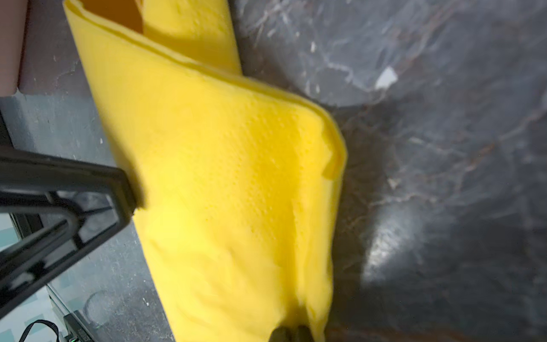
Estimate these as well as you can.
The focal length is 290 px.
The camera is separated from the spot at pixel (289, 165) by 0.078 m.
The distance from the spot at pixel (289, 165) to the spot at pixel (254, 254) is 0.029 m.
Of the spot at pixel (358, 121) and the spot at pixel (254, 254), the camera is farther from the spot at pixel (254, 254).
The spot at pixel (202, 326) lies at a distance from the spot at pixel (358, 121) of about 0.099 m.
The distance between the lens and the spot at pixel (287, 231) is 0.083 m.
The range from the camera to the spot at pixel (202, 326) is 0.116 m.
